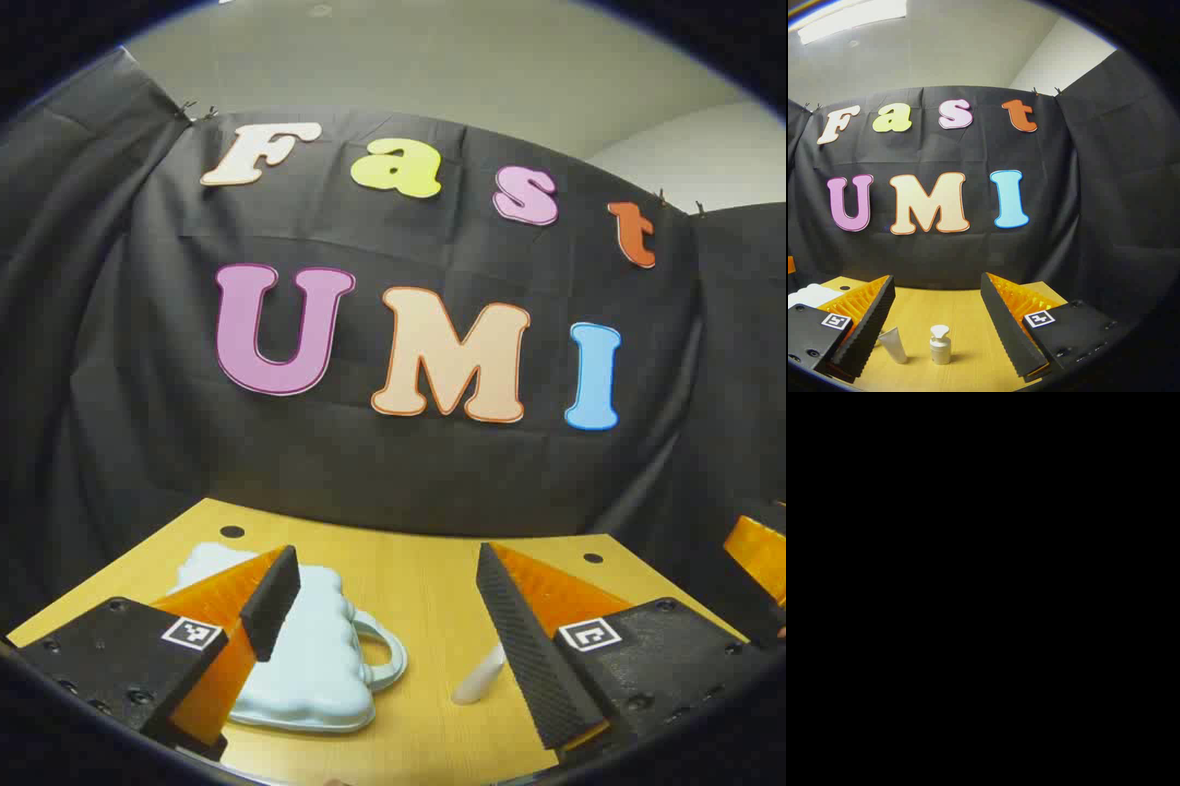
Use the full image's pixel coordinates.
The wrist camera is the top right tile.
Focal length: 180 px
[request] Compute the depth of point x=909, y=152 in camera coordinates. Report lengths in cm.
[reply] 74.5
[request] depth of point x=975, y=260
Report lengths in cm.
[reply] 72.7
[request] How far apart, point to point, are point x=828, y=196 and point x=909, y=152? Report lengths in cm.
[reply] 49.4
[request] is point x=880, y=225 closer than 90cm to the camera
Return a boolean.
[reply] True
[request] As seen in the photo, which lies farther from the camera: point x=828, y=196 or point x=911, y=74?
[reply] point x=911, y=74
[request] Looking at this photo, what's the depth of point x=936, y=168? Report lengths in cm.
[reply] 75.9
